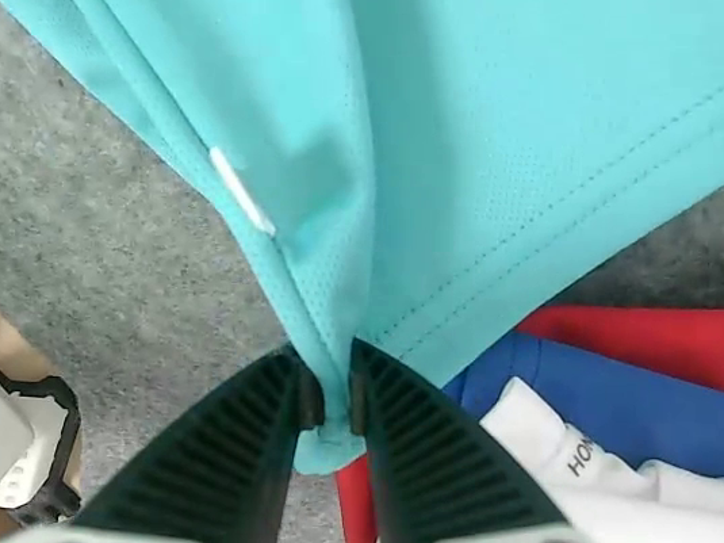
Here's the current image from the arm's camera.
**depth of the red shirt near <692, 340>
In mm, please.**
159 mm from the camera.

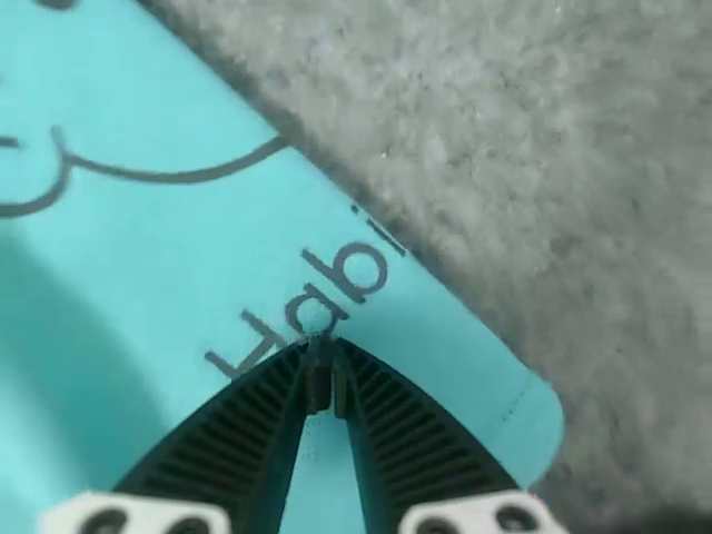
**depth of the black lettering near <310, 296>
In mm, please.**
132 mm from the camera.

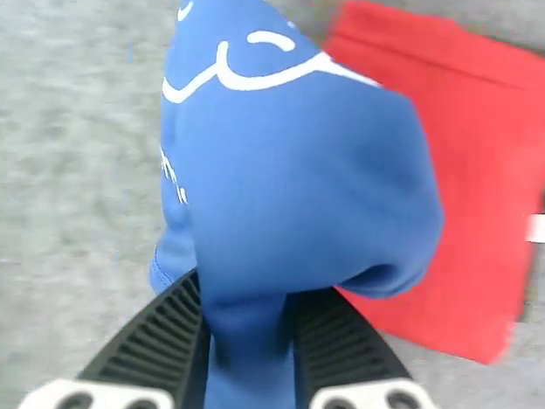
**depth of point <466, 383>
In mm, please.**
264 mm from the camera.

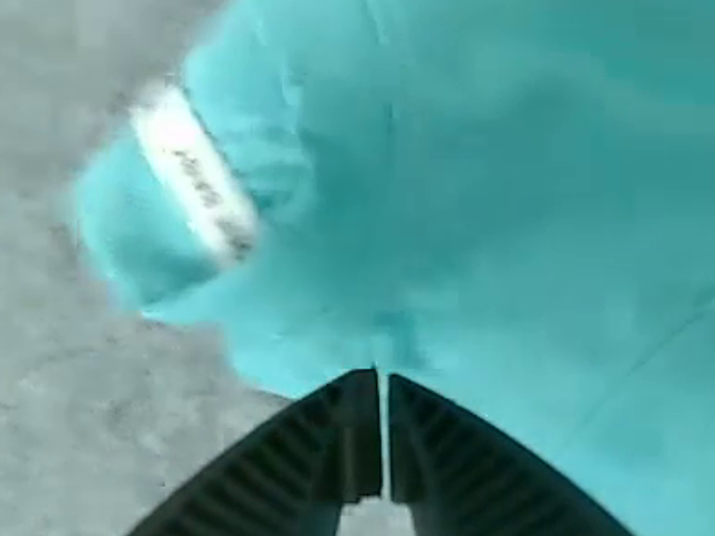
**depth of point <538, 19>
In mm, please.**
151 mm from the camera.

